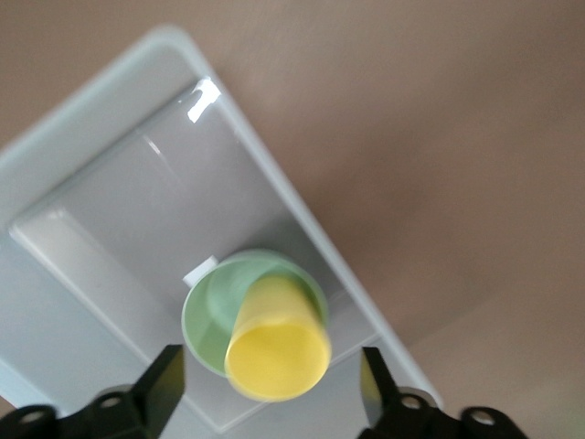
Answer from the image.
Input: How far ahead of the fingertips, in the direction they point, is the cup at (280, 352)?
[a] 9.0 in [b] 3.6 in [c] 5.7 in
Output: b
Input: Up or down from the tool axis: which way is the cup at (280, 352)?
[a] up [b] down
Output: b
